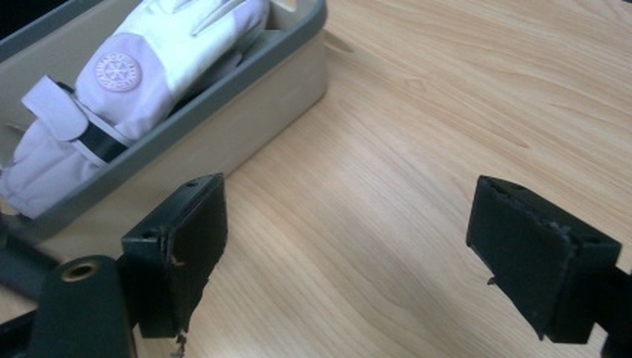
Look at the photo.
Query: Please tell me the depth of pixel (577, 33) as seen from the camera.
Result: Around 11.3 inches
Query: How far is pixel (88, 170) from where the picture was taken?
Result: Around 8.4 inches
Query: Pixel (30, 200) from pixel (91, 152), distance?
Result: Around 1.8 inches
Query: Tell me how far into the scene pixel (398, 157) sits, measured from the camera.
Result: Around 10.0 inches
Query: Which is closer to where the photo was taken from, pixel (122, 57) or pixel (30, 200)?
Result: Pixel (30, 200)
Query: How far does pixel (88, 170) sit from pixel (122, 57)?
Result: Around 3.5 inches
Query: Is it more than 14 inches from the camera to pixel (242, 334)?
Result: No
